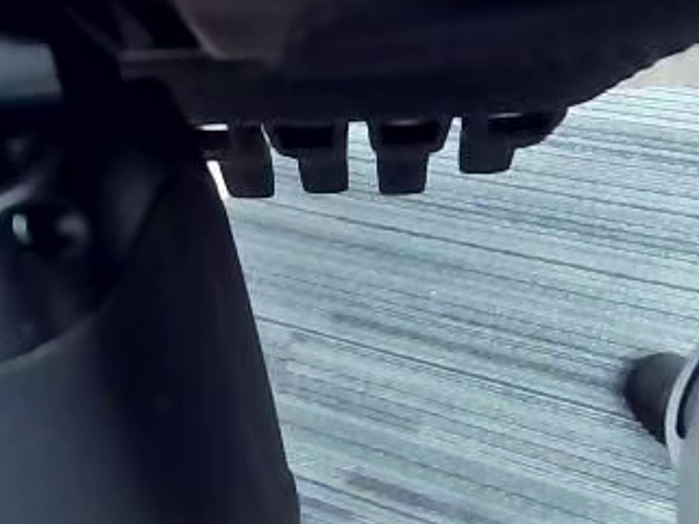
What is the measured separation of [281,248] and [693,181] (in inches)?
15.23

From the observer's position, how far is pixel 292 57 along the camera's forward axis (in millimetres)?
62

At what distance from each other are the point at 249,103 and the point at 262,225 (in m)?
0.620

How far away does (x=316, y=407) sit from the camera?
64.0 centimetres

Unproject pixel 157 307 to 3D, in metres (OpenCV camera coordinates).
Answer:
(-0.018, 0.004, 0.061)

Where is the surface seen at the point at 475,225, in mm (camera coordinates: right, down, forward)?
(120, -35, 636)

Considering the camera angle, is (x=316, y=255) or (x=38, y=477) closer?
(x=38, y=477)

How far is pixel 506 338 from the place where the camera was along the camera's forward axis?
61.0cm

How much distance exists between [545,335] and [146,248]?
58.1 centimetres

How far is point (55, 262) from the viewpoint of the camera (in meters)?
0.052

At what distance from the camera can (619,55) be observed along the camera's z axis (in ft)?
0.210

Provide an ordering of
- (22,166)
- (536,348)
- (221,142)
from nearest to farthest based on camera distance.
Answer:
(22,166) < (221,142) < (536,348)

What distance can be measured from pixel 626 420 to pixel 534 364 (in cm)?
8.8

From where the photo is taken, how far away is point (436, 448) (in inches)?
23.91

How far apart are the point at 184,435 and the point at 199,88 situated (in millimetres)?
36

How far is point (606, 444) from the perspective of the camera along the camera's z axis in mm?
575

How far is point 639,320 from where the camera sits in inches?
23.09

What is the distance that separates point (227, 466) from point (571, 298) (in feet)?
1.880

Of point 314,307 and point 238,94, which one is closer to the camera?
point 238,94

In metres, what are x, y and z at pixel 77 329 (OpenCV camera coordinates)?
(-0.023, 0.006, 0.055)

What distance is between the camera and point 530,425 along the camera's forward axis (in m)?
0.592

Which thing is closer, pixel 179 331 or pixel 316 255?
pixel 179 331

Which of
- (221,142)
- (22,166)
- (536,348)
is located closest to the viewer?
(22,166)
